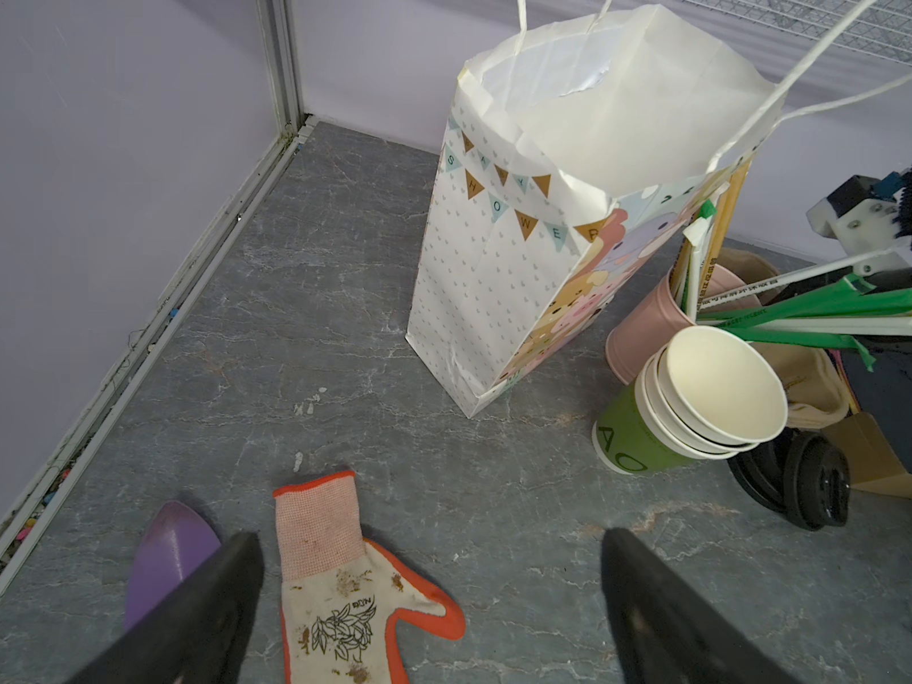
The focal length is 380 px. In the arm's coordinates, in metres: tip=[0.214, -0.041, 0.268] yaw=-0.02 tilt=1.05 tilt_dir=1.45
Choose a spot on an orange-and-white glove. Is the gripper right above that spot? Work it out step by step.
Orange-and-white glove: at (350, 590)
Spot straight below the gripper: (372, 585)
Error right in the image ≈ -0.017 m
Error up in the image ≈ -0.002 m
Image right, in the arm's axes = (cos(yaw), sin(yaw)) = (cos(-0.02), sin(-0.02)) = (1.000, -0.020)
Image up, in the arm's axes = (-sin(yaw), cos(yaw)) = (0.020, 1.000)
Move = error right * image right + error up * image up = -0.017 * (1.000, -0.020) + (-0.002) * (0.020, 1.000) = (-0.017, -0.002) m
Goal = tip + move = (0.214, -0.041) + (-0.017, -0.002) = (0.197, -0.043) m
Length of the move = sqrt((-0.017)^2 + (-0.002)^2) = 0.017 m
Lined up (within 0.02 m)? 0.017 < 0.02, so yes
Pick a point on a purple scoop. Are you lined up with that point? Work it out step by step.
Purple scoop: at (179, 542)
Spot straight below the gripper: (372, 585)
Error right in the image ≈ -0.152 m
Error up in the image ≈ 0.027 m
Image right, in the arm's axes = (cos(yaw), sin(yaw)) = (cos(-0.02), sin(-0.02)) = (1.000, -0.020)
Image up, in the arm's axes = (-sin(yaw), cos(yaw)) = (0.020, 1.000)
Move = error right * image right + error up * image up = -0.152 * (1.000, -0.020) + 0.027 * (0.020, 1.000) = (-0.151, 0.030) m
Goal = tip + move = (0.214, -0.041) + (-0.151, 0.030) = (0.063, -0.011) m
Length of the move = sqrt((-0.151)^2 + 0.030^2) = 0.154 m
Lined up (within 0.02 m)? 0.154 >= 0.02, so no
